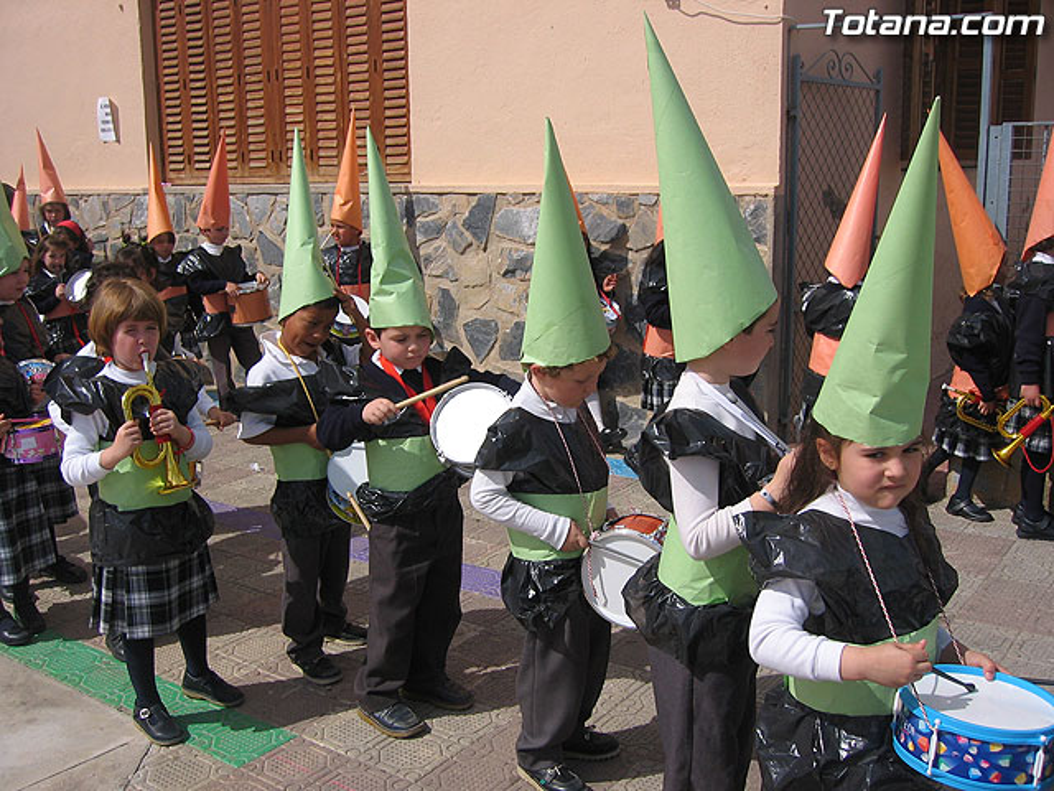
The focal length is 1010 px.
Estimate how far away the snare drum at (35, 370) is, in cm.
498.4
